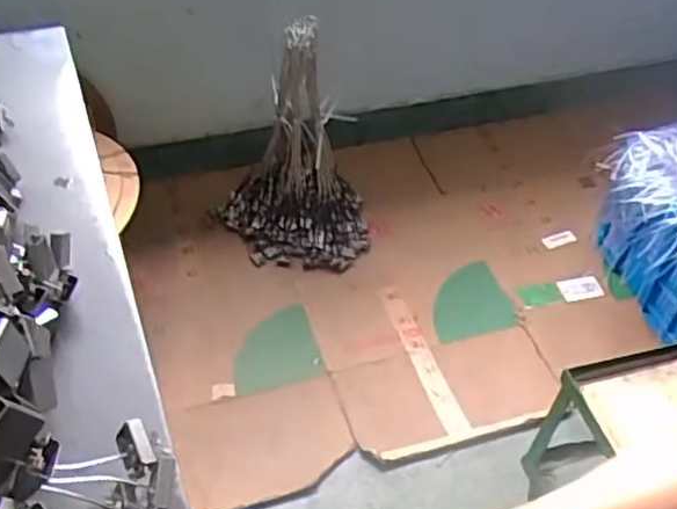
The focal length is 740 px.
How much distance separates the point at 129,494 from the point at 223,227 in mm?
1415

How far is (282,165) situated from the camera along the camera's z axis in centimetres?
183.0

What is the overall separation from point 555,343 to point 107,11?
123.3cm

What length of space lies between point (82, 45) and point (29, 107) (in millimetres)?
913

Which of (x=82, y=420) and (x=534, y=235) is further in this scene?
(x=534, y=235)

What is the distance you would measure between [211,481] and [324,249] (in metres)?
0.655

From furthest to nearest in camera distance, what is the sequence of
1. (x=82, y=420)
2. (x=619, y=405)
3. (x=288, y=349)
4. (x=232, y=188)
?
(x=232, y=188) > (x=288, y=349) > (x=619, y=405) > (x=82, y=420)

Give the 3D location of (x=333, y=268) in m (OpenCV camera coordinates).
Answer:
(-0.013, 0.034, 1.804)

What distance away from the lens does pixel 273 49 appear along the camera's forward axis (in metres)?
1.701

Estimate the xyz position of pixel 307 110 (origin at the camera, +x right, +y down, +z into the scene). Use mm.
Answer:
(-69, -323, 1671)

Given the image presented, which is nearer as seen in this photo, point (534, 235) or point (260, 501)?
point (260, 501)

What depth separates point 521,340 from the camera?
64.47 inches

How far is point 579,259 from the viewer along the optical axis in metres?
1.906

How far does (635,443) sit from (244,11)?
3.716 feet

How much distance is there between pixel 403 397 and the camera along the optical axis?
1.530m

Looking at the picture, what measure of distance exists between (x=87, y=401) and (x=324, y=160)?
3.756ft

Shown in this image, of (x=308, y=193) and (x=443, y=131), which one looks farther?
(x=443, y=131)

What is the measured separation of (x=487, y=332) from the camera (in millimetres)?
1652

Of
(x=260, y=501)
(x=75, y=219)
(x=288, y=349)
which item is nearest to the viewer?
(x=75, y=219)

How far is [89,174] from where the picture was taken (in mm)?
847

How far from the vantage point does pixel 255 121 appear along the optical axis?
2.008 metres

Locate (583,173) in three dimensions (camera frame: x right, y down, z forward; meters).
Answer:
(0.658, -0.218, 1.992)

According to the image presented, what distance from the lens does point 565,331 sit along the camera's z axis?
65.69 inches
